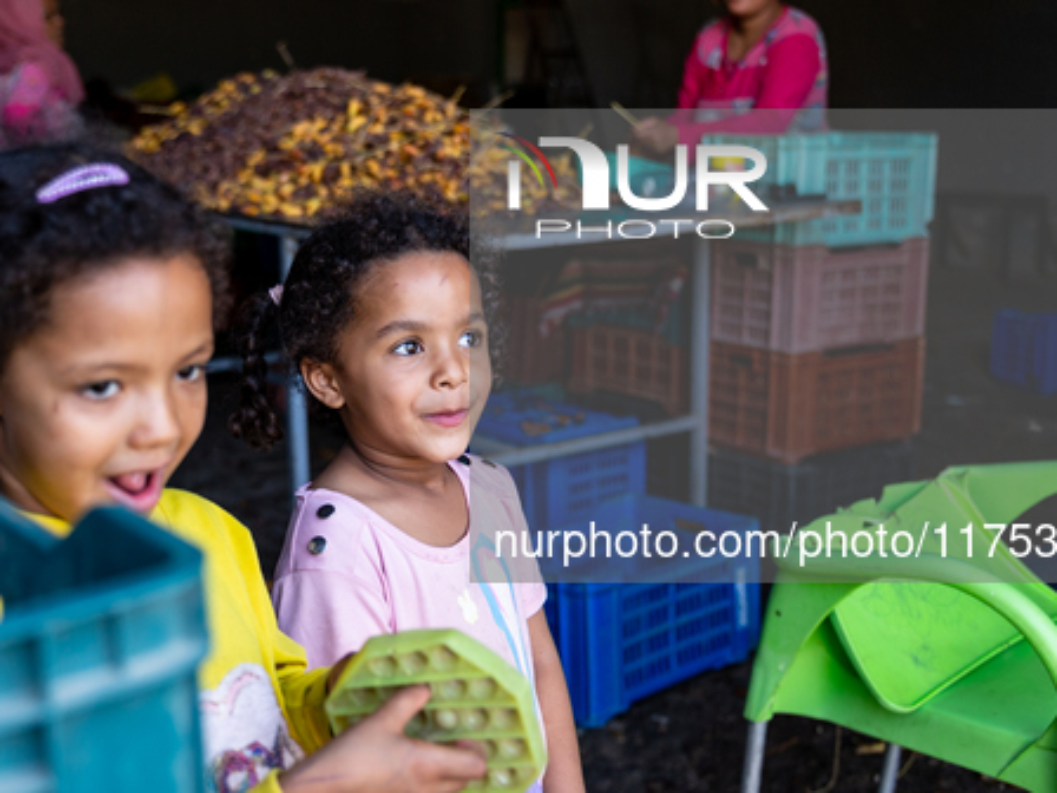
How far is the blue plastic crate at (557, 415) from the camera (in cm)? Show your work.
Opposite edges: (478, 437), (626, 416)
Physical span ≈ 36.1 cm
Span in pixels = √((626 - 478)² + (437 - 416)²) = 149 px
Focal length ≈ 1150 px
Depth = focal length · physical span / span in pixels = 1150 · 36.1 / 149 = 278.6 cm
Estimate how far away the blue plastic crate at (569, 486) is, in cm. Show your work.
Opposite edges: (520, 500), (646, 472)
Physical span ≈ 30.5 cm
Span in pixels = √((646 - 520)² + (500 - 472)²) = 129 px
Depth = focal length · physical span / span in pixels = 1150 · 30.5 / 129 = 271.9 cm
